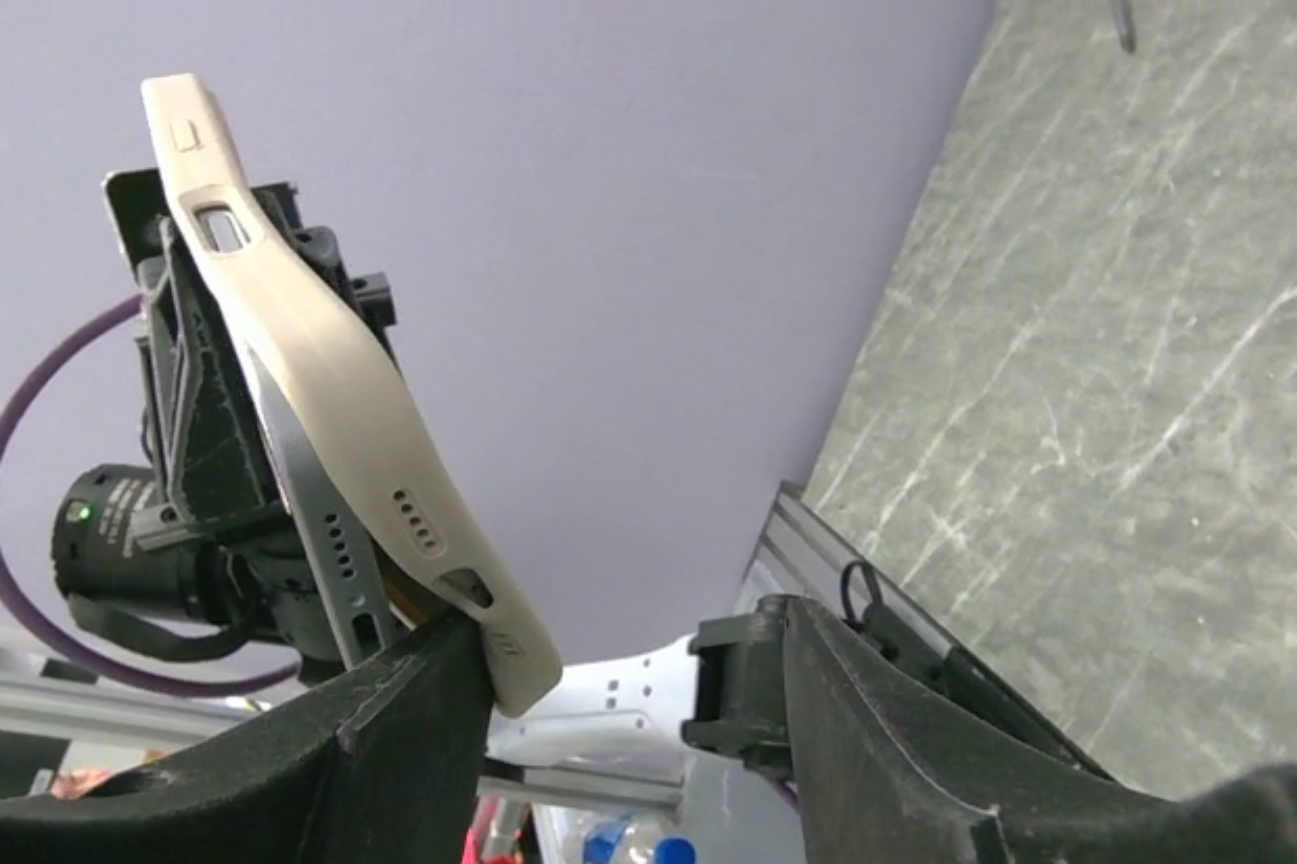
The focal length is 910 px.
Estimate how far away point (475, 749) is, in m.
0.133
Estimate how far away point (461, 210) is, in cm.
64.8
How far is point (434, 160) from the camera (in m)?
0.633
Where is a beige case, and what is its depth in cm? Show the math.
Position in the image: (300, 333)
Edge pixels: (300, 419), (389, 360)
Span in the image = sqrt((389 - 300)**2 + (419 - 360)**2) = 107 px
True span ~ 1.3 cm
Distance = focal length * true span / span in the image = 910 * 1.3 / 107 = 11.1 cm
